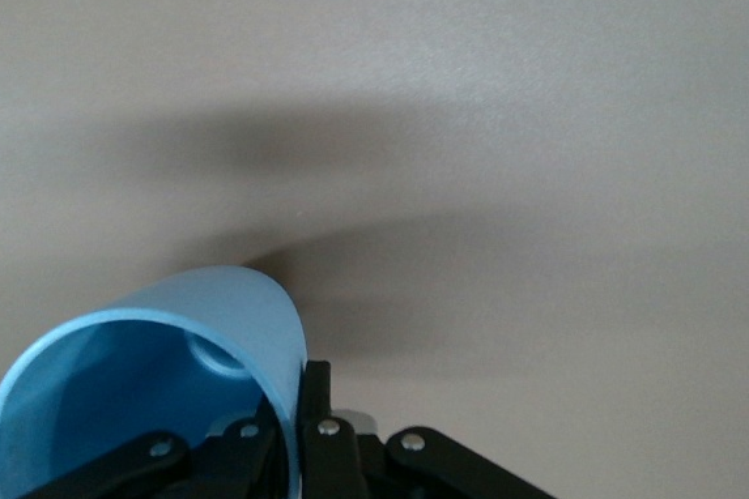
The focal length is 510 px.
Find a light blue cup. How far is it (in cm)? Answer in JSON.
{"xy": [181, 358], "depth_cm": 21.5}
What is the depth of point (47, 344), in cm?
12.5
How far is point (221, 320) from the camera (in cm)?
13.4
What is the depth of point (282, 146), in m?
0.23
